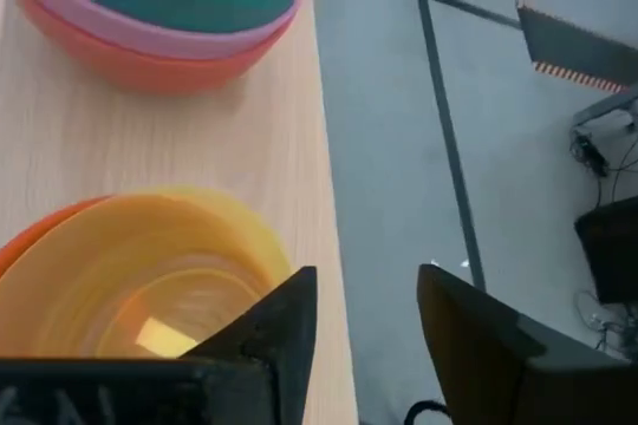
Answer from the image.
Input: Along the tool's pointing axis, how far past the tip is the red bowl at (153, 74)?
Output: 0.105 m
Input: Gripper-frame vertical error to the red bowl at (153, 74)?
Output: 0.055 m up
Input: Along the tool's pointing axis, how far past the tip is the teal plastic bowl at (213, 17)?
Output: 0.076 m
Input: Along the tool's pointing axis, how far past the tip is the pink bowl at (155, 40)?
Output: 0.079 m
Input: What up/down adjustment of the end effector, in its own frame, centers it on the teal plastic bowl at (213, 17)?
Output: 0.077 m up
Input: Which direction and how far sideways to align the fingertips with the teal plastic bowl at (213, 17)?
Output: 0.057 m to the left
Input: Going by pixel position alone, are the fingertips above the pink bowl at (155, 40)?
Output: no
